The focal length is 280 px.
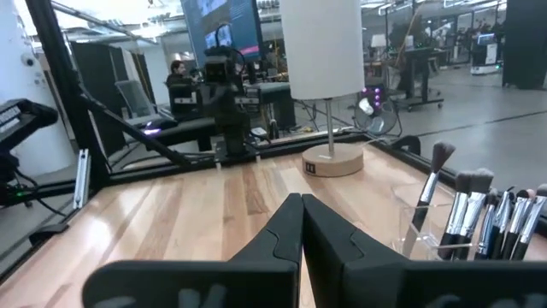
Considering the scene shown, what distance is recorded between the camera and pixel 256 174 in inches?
25.99

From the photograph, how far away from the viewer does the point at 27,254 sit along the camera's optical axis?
45.9cm

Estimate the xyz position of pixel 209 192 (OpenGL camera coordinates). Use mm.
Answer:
(-139, -80, -599)

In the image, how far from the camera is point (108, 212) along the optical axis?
1.880 ft

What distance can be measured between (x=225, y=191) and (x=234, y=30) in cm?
72.5

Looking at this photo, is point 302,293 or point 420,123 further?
point 420,123

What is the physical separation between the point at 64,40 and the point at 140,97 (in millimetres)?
2803

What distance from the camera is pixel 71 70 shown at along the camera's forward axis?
630mm

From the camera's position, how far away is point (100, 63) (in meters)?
3.334

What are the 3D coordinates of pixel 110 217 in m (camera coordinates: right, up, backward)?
(-0.324, -0.123, -0.547)

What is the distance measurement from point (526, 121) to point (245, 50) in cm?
390.6

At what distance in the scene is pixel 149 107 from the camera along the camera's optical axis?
10.559ft

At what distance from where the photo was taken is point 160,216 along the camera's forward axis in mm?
527

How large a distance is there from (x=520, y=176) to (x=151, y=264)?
113.58 inches

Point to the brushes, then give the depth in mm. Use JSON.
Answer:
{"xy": [471, 212], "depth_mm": 273}

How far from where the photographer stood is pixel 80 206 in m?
0.613

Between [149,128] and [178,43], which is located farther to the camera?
[178,43]
